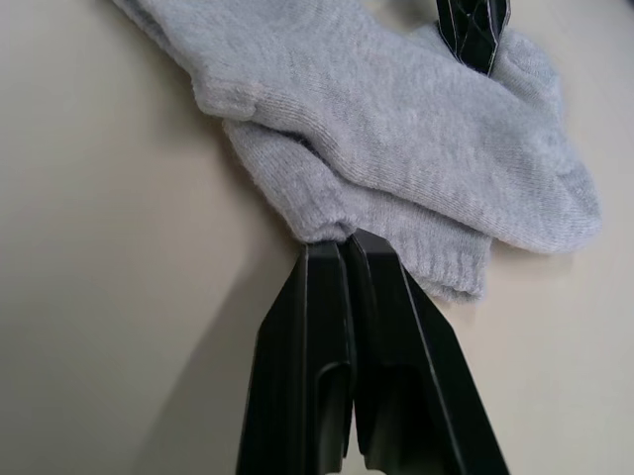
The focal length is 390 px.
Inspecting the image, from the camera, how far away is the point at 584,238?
5.17 inches

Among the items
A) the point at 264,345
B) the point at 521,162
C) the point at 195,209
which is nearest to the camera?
the point at 264,345

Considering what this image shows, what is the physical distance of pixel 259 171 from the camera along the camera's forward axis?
90 mm

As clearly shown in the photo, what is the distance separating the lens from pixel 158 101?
10.0 centimetres

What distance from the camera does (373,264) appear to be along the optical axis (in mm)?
71

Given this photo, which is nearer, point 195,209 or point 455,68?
point 195,209

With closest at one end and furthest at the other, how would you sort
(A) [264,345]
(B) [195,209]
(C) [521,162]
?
(A) [264,345] < (B) [195,209] < (C) [521,162]

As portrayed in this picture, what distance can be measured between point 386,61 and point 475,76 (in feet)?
0.145

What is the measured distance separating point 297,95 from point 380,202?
1.38 inches

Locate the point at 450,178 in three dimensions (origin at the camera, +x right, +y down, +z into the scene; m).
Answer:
(0.040, -0.017, 0.117)

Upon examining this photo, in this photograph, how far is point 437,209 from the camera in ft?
0.368

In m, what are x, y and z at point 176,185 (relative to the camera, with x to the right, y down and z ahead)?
(-0.034, -0.012, 0.095)

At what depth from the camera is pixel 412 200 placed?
0.109 metres

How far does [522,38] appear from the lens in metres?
0.179

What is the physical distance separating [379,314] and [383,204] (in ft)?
0.156

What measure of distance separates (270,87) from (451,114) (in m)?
0.073

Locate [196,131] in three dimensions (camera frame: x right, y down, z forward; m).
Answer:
(-0.032, -0.027, 0.102)

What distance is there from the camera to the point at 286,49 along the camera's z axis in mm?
104

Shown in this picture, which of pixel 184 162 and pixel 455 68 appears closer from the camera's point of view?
pixel 184 162

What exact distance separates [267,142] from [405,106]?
2.14 inches

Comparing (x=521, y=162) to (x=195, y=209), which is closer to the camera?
(x=195, y=209)

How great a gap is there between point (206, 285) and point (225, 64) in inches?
1.95

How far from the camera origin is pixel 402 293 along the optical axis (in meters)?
0.067
